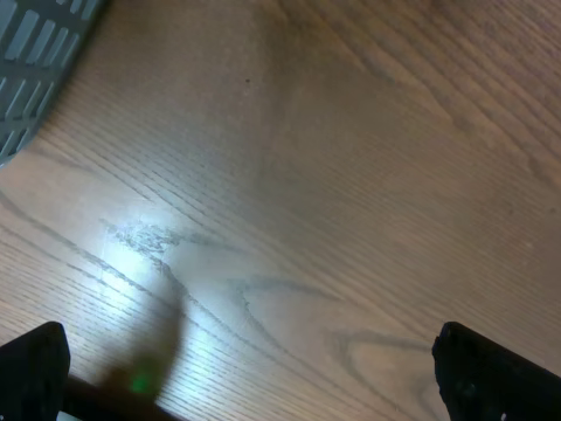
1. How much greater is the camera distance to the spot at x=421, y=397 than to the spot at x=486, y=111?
5.9 cm.
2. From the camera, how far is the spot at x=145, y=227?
32.2 cm.
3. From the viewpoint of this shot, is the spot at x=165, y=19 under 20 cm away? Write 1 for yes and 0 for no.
0
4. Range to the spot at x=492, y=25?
31.9 cm.
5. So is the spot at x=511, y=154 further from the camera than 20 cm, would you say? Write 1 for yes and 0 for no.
1
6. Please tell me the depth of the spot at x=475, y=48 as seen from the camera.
32.1 cm.
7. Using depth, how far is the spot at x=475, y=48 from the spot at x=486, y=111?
5.3 cm.
